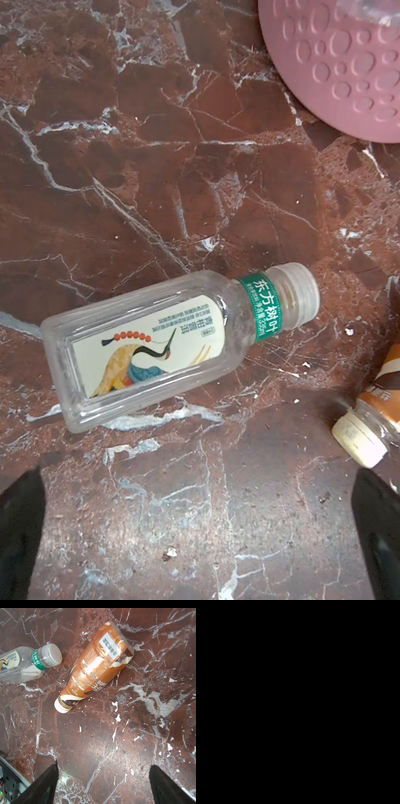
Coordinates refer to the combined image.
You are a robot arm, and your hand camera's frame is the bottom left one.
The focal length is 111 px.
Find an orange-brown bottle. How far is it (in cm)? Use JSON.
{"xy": [98, 664], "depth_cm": 14.2}
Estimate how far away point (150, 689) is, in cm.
16.7
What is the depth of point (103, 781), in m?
0.20
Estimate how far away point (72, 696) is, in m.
0.19
